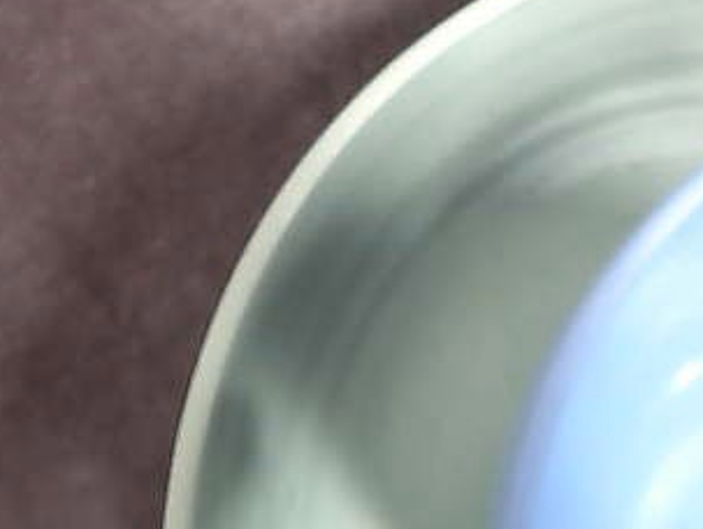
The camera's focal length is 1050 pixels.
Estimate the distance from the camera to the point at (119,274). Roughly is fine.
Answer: About 170 mm.
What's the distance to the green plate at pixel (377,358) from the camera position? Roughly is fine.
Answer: Depth: 166 mm.
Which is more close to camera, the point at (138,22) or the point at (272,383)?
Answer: The point at (272,383) is nearer.
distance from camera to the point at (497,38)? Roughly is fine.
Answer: I'd say 160 mm.
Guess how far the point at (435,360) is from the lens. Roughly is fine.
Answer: I'd estimate 172 mm.
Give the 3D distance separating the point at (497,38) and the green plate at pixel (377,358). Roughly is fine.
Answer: 52 mm or so.
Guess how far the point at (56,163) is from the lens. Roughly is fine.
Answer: It's about 172 mm away.
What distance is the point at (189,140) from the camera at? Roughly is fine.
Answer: Close to 175 mm.
